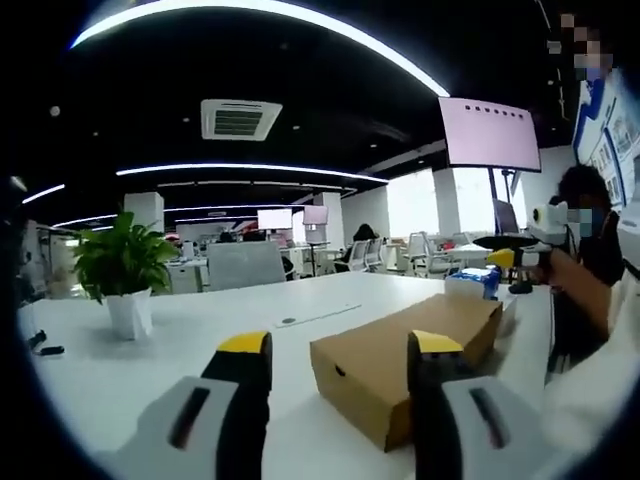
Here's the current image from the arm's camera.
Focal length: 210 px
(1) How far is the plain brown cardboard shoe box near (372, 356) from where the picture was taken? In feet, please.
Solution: Somewhere near 0.7 feet.
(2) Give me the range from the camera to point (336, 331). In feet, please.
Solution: Looks like 1.6 feet.
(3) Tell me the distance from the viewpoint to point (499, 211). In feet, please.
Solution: Approximately 2.5 feet.
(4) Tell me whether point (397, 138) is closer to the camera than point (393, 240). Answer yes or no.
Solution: Yes
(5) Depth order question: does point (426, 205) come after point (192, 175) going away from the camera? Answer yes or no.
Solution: Yes
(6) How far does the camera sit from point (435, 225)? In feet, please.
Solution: The camera is 15.6 feet from point (435, 225).
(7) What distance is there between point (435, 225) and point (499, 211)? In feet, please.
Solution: 14.3 feet
